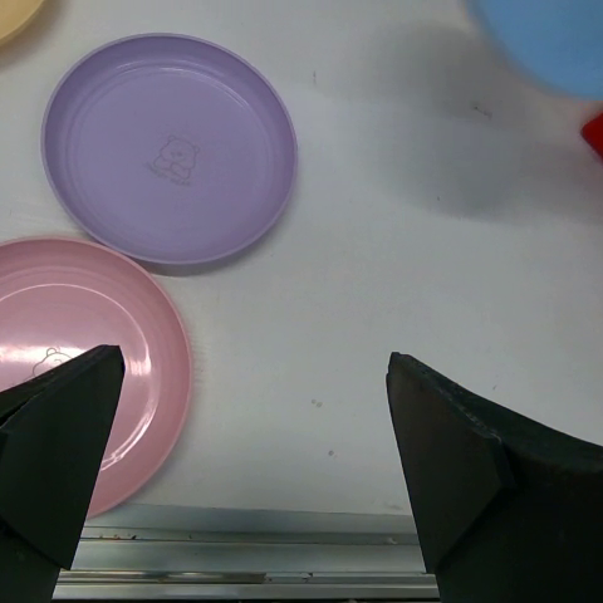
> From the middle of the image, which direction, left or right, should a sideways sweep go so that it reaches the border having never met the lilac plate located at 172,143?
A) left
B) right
B
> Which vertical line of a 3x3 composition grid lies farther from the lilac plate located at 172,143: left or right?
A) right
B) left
A
